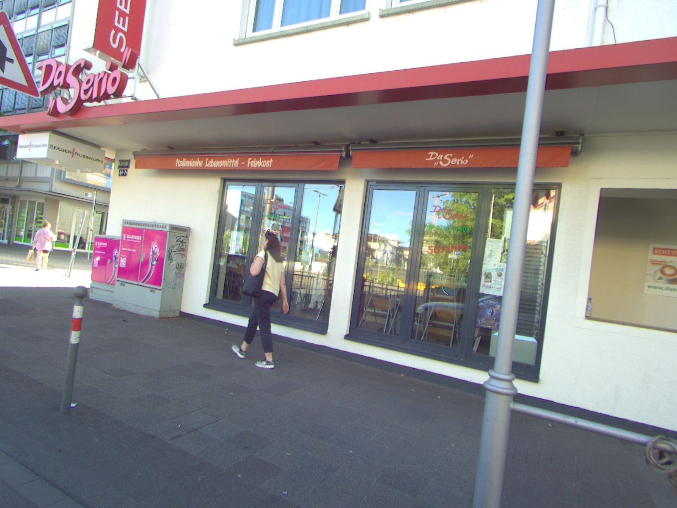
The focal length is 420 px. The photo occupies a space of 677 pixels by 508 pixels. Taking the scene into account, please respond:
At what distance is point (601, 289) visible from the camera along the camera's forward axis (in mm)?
6692

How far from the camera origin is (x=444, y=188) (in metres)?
5.96

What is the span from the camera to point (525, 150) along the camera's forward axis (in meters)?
2.07

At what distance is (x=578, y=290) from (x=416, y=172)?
101 inches

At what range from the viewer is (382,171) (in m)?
6.34

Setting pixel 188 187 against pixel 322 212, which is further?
pixel 322 212

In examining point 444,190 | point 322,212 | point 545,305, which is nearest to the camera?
point 545,305

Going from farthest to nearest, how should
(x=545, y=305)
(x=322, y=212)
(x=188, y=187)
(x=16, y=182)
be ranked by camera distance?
(x=16, y=182), (x=322, y=212), (x=188, y=187), (x=545, y=305)

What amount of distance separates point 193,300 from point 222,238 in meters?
1.32

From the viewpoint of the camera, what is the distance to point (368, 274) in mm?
6588

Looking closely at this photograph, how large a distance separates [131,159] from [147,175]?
2.33ft

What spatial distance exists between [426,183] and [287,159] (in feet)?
7.36

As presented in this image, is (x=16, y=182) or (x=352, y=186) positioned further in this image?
(x=16, y=182)

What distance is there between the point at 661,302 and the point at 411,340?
3.78 m

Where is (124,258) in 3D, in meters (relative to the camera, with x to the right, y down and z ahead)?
(-4.29, 0.08, 8.24)

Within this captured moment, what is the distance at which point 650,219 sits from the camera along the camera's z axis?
21.3 ft

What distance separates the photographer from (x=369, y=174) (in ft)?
21.1

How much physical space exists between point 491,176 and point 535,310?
178cm

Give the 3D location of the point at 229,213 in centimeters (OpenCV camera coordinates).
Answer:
(-215, -75, 813)

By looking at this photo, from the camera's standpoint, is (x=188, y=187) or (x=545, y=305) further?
(x=188, y=187)

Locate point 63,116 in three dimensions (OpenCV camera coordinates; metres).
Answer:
(-5.04, -2.42, 7.57)

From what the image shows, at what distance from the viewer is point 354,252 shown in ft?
21.3

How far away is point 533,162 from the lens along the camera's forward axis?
80.5 inches
